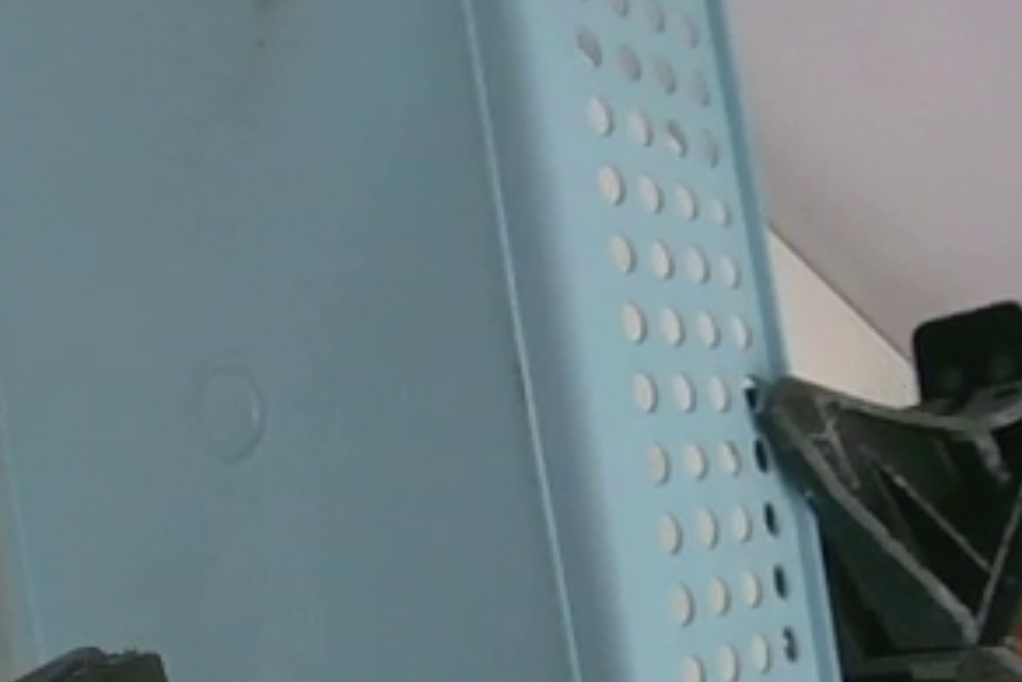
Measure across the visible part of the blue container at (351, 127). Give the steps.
Real size ≈ 20.9 cm
Opposite edges: (2, 432), (772, 305)
Apparent size = √((772 - 2)² + (432 - 305)²) = 780 px
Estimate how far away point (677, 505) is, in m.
0.29
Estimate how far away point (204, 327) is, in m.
0.33
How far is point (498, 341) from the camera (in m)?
0.28
